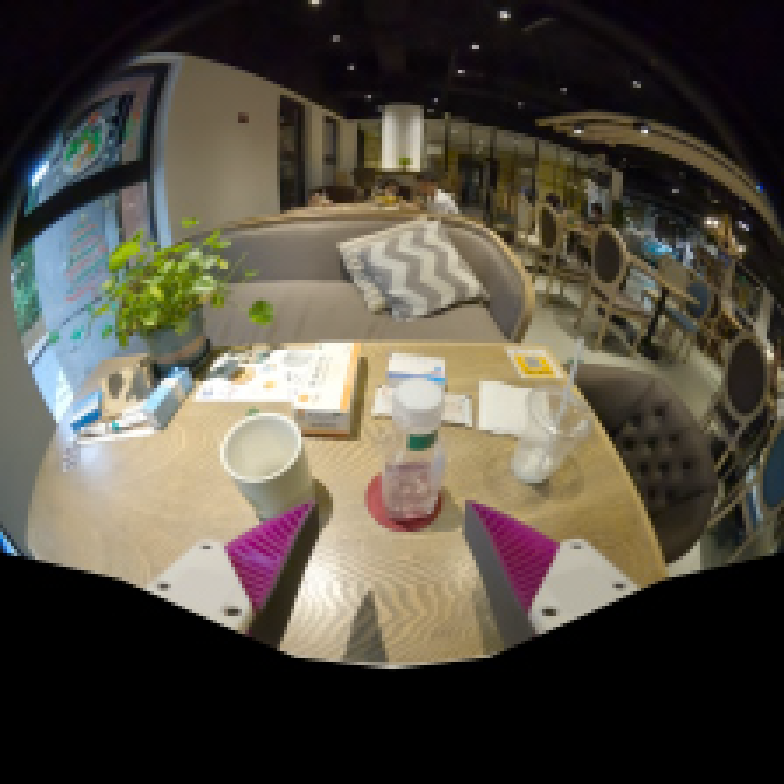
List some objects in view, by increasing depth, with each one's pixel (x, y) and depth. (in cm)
clear plastic bottle: [414, 460]; 25.5 cm
white cup: [264, 453]; 31.6 cm
clear cup with straw: [558, 421]; 32.0 cm
red round coaster: [372, 498]; 34.0 cm
white orange box: [323, 400]; 38.7 cm
small white blue box: [176, 386]; 42.4 cm
white napkin: [502, 407]; 46.2 cm
small white blue box: [400, 365]; 49.7 cm
gray chevron pillow: [418, 271]; 110.5 cm
gray chevron pillow: [355, 253]; 121.5 cm
gray sofa: [295, 257]; 129.4 cm

